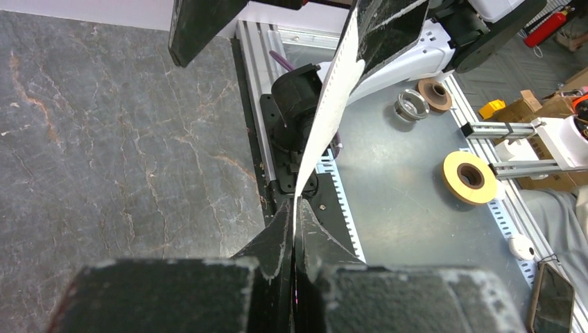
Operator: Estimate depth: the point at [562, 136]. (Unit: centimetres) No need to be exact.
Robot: 77 centimetres
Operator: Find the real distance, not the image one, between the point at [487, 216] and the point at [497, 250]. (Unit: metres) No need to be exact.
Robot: 0.07 metres
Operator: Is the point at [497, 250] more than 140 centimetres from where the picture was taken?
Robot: no
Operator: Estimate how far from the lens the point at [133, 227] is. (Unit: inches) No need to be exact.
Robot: 15 inches
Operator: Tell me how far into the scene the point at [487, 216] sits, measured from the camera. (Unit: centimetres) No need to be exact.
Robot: 62 centimetres
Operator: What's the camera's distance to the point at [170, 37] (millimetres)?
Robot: 155 millimetres
